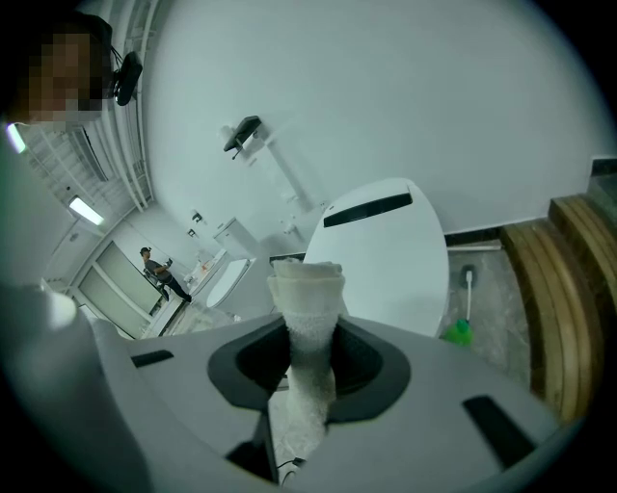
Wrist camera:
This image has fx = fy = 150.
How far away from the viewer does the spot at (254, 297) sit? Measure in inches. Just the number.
40.1
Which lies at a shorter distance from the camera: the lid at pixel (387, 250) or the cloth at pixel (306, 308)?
cloth
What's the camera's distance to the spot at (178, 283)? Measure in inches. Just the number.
113.1
